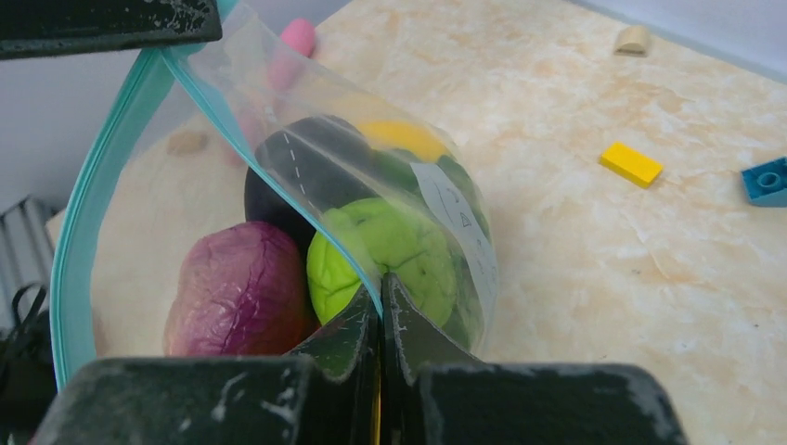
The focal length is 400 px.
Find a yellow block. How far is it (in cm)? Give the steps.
Pixel: (621, 159)
Endpoints: (606, 150), (655, 178)
Span in pixels = √((655 − 606)² + (178 − 150)²) = 56 px
Real span ≈ 5.0 cm
Distance from the camera = focal length × real span ÷ span in pixels = 400 × 5.0 ÷ 56 = 35.7 cm
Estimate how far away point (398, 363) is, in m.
0.07
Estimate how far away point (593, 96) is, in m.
0.44
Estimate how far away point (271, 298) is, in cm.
15.8
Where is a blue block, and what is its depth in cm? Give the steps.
Pixel: (763, 176)
Endpoints: (764, 163), (764, 206)
Span in pixels = 206 − 163 = 43 px
Real span ≈ 3.7 cm
Distance from the camera = focal length × real span ÷ span in pixels = 400 × 3.7 ÷ 43 = 34.4 cm
